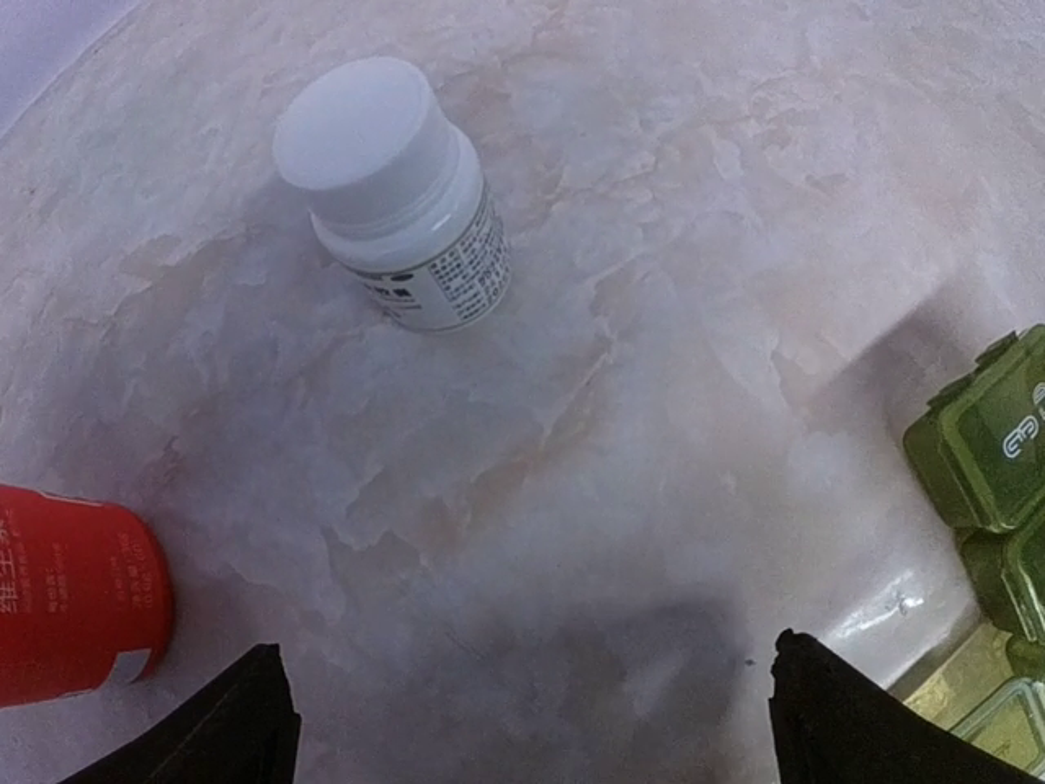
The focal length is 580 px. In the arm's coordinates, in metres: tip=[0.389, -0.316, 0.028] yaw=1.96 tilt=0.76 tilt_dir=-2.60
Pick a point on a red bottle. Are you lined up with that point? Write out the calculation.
Red bottle: at (67, 596)
Going straight down, the gripper lands at: (544, 660)
Error right in the image ≈ -0.097 m
Error up in the image ≈ 0.007 m
Image right, in the arm's axes = (cos(yaw), sin(yaw)) = (cos(1.96), sin(1.96)) = (-0.379, 0.925)
Image up, in the arm's axes = (-sin(yaw), cos(yaw)) = (-0.925, -0.379)
Move = error right × image right + error up × image up = -0.097 × (-0.379, 0.925) + 0.007 × (-0.925, -0.379) = (0.030, -0.092) m
Target = tip + move = (0.389, -0.316) + (0.030, -0.092) = (0.419, -0.408) m
Distance to move = √(0.030² + (-0.092)²) = 0.097 m
Lined up (within 0.02 m)? 0.097 ≥ 0.02, so no
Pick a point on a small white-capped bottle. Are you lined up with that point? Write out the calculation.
Small white-capped bottle: at (397, 193)
Going straight down, the gripper lands at: (544, 660)
Error right in the image ≈ -0.014 m
Error up in the image ≈ 0.076 m
Image right, in the arm's axes = (cos(yaw), sin(yaw)) = (cos(1.96), sin(1.96)) = (-0.379, 0.925)
Image up, in the arm's axes = (-sin(yaw), cos(yaw)) = (-0.925, -0.379)
Move = error right × image right + error up × image up = -0.014 × (-0.379, 0.925) + 0.076 × (-0.925, -0.379) = (-0.065, -0.042) m
Target = tip + move = (0.389, -0.316) + (-0.065, -0.042) = (0.324, -0.358) m
Distance to move = √((-0.065)² + (-0.042)²) = 0.077 m
Lined up (within 0.02 m)? 0.077 ≥ 0.02, so no
